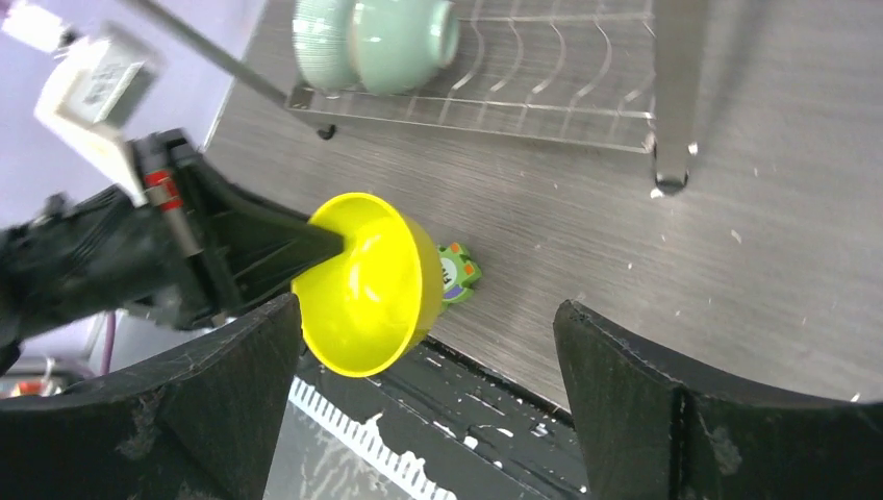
In this image, how far are the gripper's fingertips from the yellow bowl at 369,294? Reply in plain English. I estimate 0.178 m.
Tell the distance of the fingers tips to the teal bowl at 406,31. Reply in plain English. My estimate: 0.290 m.
